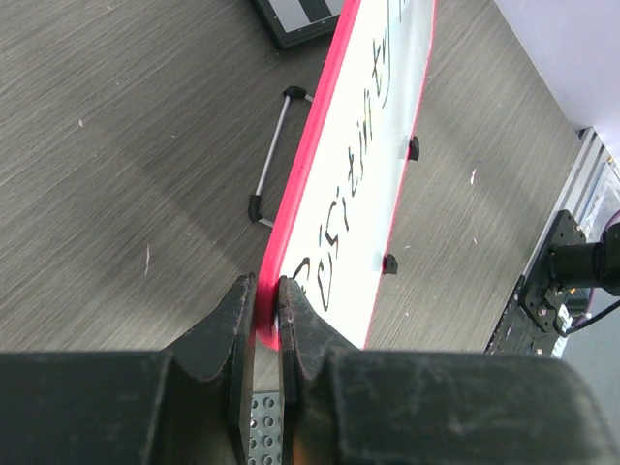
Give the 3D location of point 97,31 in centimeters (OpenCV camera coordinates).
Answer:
(-18.2, -17.2, 34.0)

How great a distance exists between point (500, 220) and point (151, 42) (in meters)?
0.499

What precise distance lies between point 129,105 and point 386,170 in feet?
0.730

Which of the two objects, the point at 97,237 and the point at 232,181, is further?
the point at 232,181

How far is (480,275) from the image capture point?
1.858 ft

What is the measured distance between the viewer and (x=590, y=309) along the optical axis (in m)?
0.699

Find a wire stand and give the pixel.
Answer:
(255,207)

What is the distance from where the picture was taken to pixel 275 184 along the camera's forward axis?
1.365 ft

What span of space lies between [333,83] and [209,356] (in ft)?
0.402

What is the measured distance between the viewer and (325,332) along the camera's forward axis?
0.307ft

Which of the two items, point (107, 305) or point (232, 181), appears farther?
point (232, 181)

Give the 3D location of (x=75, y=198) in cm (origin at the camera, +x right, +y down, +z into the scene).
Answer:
(-18.5, -2.7, 31.2)

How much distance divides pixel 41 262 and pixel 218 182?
0.527ft

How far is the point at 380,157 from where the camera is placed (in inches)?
11.55

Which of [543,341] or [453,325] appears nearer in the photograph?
[453,325]

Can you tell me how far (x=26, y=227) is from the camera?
0.291 m

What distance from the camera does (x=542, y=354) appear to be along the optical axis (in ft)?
1.995

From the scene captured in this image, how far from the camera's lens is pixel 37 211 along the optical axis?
29.6cm
